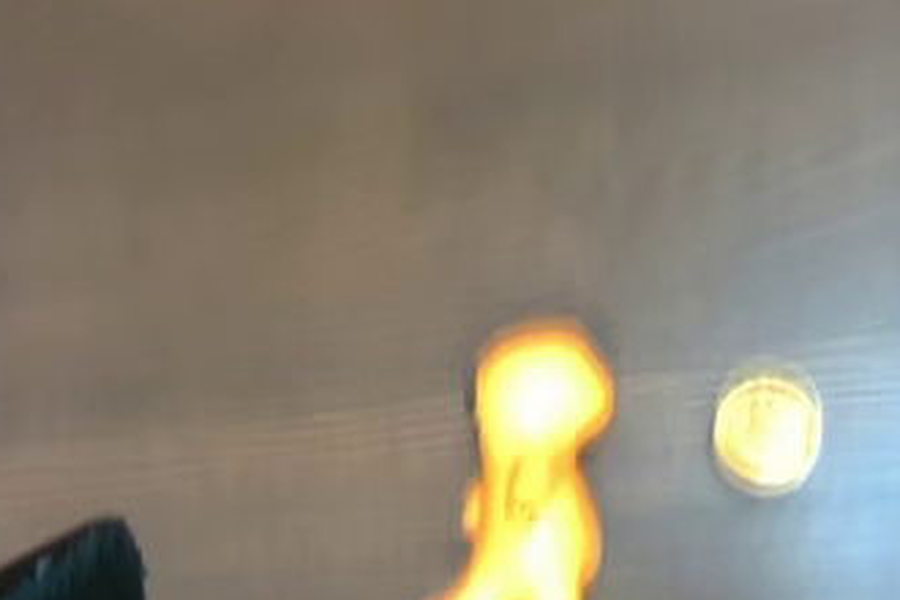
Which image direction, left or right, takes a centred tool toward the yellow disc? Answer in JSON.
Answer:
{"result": "right"}
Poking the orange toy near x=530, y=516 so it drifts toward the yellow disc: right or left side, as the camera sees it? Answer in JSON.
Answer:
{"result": "left"}
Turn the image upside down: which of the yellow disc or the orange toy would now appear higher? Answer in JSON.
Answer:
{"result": "the orange toy"}
